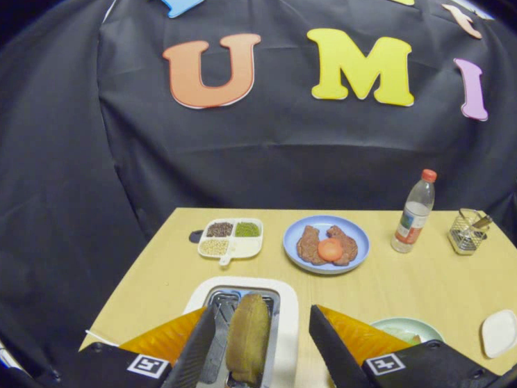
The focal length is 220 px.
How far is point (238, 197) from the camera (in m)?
0.791
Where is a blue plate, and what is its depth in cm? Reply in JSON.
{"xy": [321, 220], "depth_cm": 59.7}
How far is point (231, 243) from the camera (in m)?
0.537
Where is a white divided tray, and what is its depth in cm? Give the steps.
Location: (244, 247)
Edge pixels: (199, 242), (262, 242)
Apparent size = 262 - 199 = 63 px
Actual size: about 15.9 cm
Depth = focal length * actual size / apparent size = 220 * 15.9 / 63 = 55.5 cm
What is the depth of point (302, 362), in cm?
26.8
